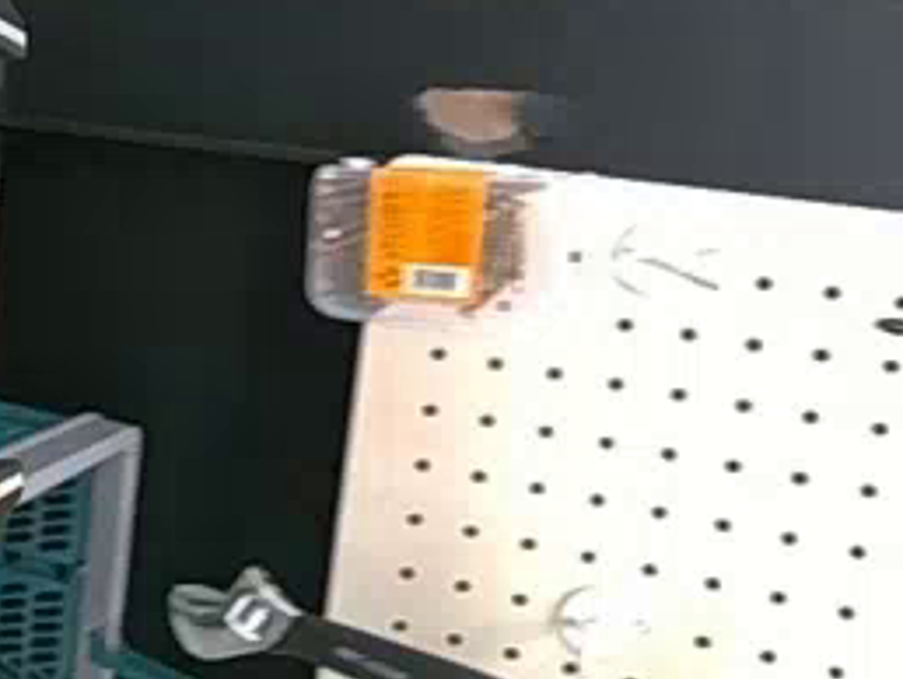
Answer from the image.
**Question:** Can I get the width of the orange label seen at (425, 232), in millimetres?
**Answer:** The estimated width of the orange label seen at (425, 232) is 43 mm.

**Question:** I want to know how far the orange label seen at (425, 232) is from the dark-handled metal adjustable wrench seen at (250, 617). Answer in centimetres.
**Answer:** As the crow flies, the orange label seen at (425, 232) to the dark-handled metal adjustable wrench seen at (250, 617) is 17.7 cm.

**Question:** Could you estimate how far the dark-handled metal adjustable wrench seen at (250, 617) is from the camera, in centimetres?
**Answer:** The estimated depth of the dark-handled metal adjustable wrench seen at (250, 617) from the camera is 31.5 cm.

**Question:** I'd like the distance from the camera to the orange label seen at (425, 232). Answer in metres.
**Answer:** The distance between the lens and the orange label seen at (425, 232) is 0.289 m.

